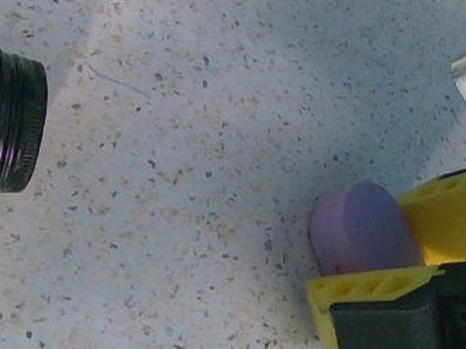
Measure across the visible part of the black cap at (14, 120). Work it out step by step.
Real size ≈ 3.9 cm
Edges: (4, 192), (24, 58)
Size in the image = √((24 − 4)² + (192 − 58)²) = 135 px
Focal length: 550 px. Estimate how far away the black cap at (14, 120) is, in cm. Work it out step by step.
Distance from the camera = focal length × real size ÷ size in the image = 550 × 3.9 ÷ 135 = 15.9 cm
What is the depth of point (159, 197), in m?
0.211
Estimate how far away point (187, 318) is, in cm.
20.2
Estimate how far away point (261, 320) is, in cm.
21.7
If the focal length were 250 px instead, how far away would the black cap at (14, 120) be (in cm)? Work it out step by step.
Distance from the camera = focal length × real size ÷ size in the image = 250 × 3.9 ÷ 135 = 7.2 cm
